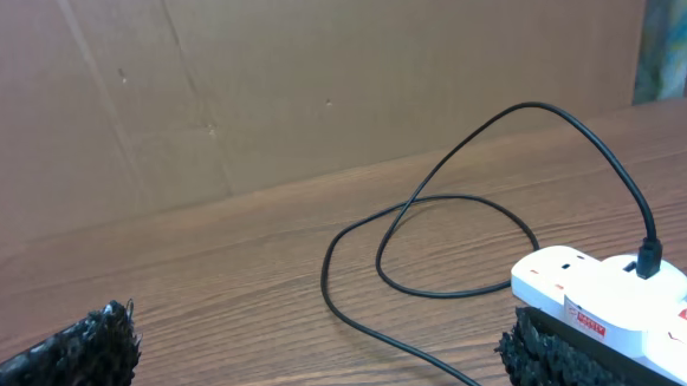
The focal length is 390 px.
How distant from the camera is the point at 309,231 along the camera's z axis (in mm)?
496

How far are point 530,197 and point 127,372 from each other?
0.46m

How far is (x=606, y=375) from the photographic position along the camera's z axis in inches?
2.65

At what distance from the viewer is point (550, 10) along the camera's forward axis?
1.864 feet

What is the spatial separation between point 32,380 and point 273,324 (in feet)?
1.05

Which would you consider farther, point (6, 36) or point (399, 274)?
point (6, 36)

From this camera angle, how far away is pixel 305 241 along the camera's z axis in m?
0.48

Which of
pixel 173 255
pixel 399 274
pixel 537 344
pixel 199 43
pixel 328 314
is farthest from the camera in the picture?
pixel 199 43

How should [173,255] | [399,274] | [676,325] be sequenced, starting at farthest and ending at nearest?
[173,255] → [399,274] → [676,325]

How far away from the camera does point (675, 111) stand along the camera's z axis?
587 millimetres

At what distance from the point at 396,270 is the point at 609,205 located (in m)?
0.24

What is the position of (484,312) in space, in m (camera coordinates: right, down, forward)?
(0.117, 0.100, 0.326)

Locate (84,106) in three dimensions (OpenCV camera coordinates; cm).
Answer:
(-40.6, -13.5, 57.8)

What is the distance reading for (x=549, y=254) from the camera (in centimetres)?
33.4

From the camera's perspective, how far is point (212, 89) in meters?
0.58

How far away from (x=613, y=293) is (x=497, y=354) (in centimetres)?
9.0

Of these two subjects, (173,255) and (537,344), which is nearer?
(537,344)

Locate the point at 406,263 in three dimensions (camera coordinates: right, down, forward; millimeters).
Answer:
(64, 73, 402)

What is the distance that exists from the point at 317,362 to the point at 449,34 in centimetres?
49.0

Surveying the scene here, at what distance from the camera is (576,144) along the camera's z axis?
55.5cm

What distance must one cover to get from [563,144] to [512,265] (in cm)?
28.5

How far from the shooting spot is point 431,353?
0.30 metres
